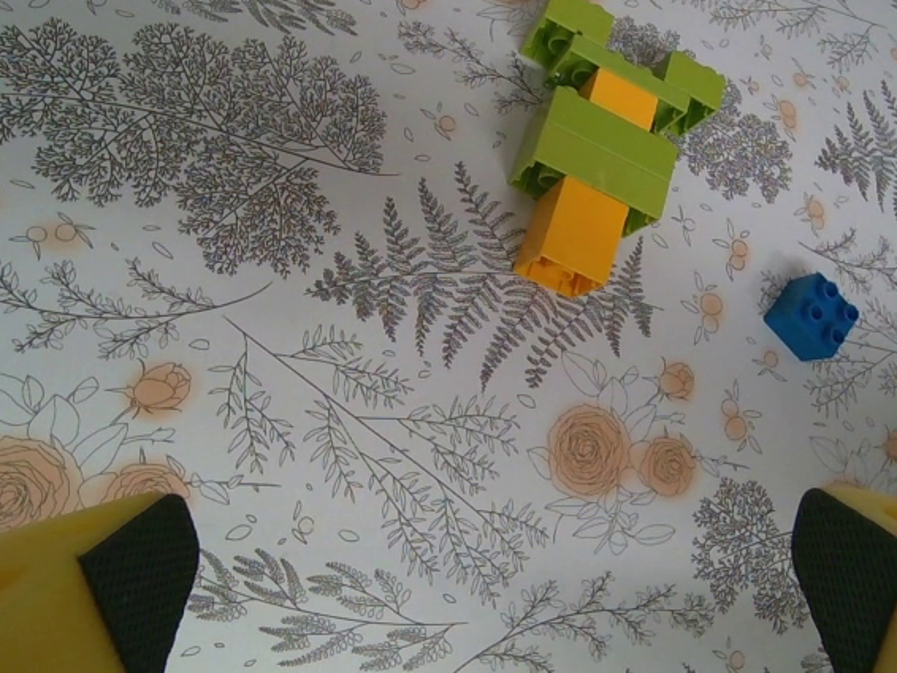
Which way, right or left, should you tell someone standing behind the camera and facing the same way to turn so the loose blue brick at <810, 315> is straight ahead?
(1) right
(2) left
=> 1
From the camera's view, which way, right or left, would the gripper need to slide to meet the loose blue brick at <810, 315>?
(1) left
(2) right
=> 2
